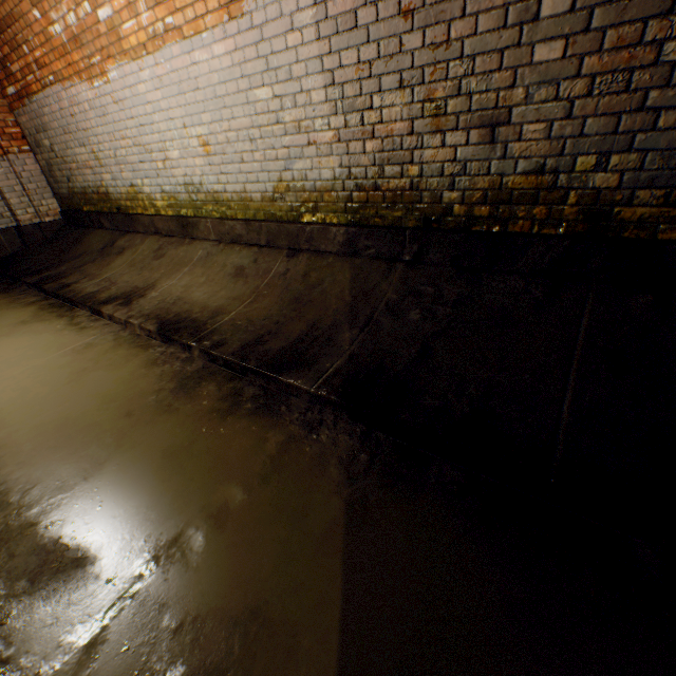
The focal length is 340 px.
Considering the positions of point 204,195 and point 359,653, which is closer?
point 359,653

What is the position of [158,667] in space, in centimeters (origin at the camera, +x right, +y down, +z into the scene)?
(-59, 108, 111)

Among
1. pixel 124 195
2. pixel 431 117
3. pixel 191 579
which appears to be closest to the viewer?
pixel 191 579

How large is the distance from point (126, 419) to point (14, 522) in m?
0.68

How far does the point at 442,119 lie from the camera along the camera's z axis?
2246mm

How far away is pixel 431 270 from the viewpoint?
2.56 meters

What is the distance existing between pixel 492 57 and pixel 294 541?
2.75m

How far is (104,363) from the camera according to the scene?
2801mm

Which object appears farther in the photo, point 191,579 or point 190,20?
point 190,20

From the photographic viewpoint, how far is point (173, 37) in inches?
122

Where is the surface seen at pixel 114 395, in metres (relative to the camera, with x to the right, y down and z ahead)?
(-1.59, 0.41, 2.41)

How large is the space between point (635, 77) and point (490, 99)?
0.68 meters

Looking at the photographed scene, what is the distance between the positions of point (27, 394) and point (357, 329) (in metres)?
2.52

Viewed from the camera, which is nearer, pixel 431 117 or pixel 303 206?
pixel 431 117

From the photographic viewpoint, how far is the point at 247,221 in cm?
364

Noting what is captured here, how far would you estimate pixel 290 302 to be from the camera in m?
2.92

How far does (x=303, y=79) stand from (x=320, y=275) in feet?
4.94

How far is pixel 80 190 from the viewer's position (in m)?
5.67

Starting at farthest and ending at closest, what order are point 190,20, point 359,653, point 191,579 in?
point 190,20
point 191,579
point 359,653

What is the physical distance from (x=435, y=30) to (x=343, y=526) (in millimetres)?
2781

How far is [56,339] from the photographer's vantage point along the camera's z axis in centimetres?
329

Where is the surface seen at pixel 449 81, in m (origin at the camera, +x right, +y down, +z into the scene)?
(0.70, -1.61, 2.12)

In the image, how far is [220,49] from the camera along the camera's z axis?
2904mm
